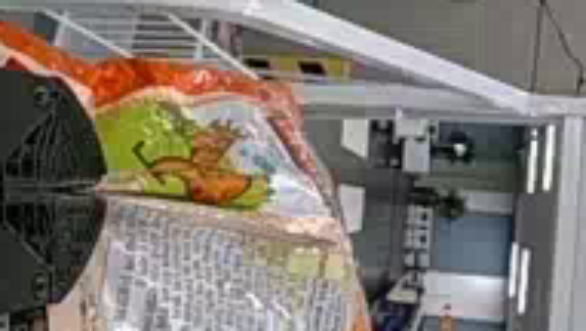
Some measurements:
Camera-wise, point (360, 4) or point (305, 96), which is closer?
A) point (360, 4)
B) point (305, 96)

B

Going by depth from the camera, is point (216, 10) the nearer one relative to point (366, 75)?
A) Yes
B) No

A

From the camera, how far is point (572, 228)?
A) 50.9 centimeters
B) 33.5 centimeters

A

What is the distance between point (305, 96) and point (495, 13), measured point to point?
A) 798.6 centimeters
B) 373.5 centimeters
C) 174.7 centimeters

C

